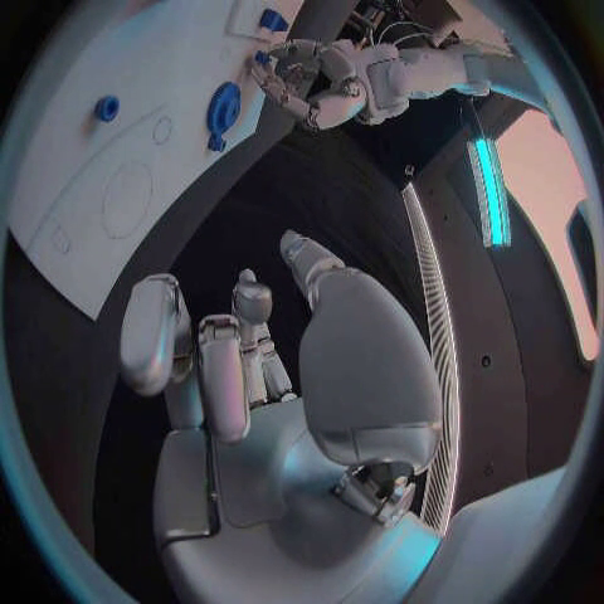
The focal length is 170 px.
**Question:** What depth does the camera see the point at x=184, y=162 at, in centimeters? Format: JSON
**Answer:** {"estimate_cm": 15.4}

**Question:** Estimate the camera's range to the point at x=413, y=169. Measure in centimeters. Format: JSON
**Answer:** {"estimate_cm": 201.1}

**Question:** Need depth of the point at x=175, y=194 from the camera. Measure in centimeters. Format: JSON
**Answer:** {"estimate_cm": 17.0}

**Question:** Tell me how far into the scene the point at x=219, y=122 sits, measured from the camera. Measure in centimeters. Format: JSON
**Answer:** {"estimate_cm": 16.1}

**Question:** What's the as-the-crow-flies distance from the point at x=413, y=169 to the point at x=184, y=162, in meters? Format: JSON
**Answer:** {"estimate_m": 3.109}

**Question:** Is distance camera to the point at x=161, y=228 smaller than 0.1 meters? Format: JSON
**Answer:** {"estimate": false}

